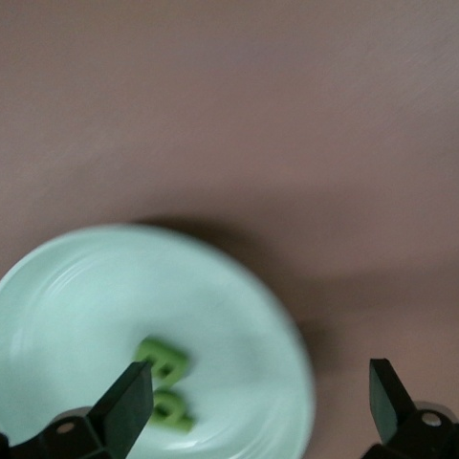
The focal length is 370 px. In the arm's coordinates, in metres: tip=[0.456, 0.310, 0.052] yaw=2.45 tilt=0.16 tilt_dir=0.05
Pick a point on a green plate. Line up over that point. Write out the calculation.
Green plate: at (93, 287)
Going straight down, the gripper lands at: (276, 316)
Offset right in the image ≈ -0.112 m
Offset up in the image ≈ 0.014 m
Image right, in the arm's axes = (cos(yaw), sin(yaw)) = (cos(2.45), sin(2.45)) = (-0.770, 0.638)
Image up, in the arm's axes = (-sin(yaw), cos(yaw)) = (-0.638, -0.770)
Move = offset right · image right + offset up · image up = -0.112 · (-0.770, 0.638) + 0.014 · (-0.638, -0.770) = (0.077, -0.082) m
Target = tip + move = (0.456, 0.310) + (0.077, -0.082) = (0.533, 0.228) m
Length of the move = √(0.077² + (-0.082)²) = 0.112 m
Lined up to begin with (within 0.02 m)? 0.112 ≥ 0.02, so no
